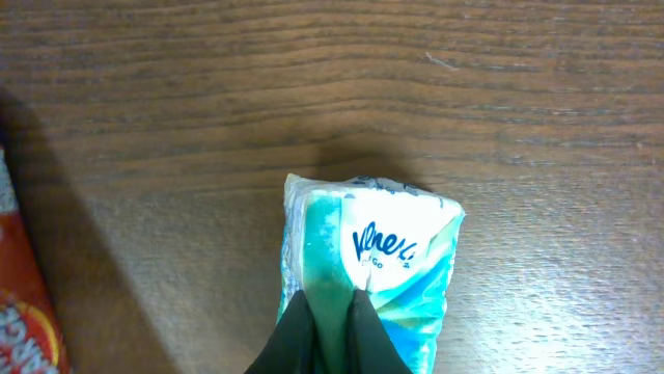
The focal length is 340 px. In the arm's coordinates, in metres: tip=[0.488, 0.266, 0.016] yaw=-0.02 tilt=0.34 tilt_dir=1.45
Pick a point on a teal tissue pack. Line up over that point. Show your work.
Teal tissue pack: at (399, 259)
Where the gripper would land: (328, 309)
Offset right in the picture ≈ 0.020 m
Offset up in the picture ≈ 0.014 m
Picture right, in the arm's axes = (cos(yaw), sin(yaw)) = (cos(-0.02), sin(-0.02)) = (1.000, -0.020)
Picture up, in the arm's axes = (-sin(yaw), cos(yaw)) = (0.020, 1.000)
Move = offset right × picture right + offset up × picture up = 0.020 × (1.000, -0.020) + 0.014 × (0.020, 1.000) = (0.020, 0.014) m
Target = tip + move = (0.488, 0.266) + (0.020, 0.014) = (0.508, 0.280) m
Length of the move = √(0.020² + 0.014²) = 0.024 m
Lined up before the move (within 0.02 m)? 0.024 ≥ 0.02, so no
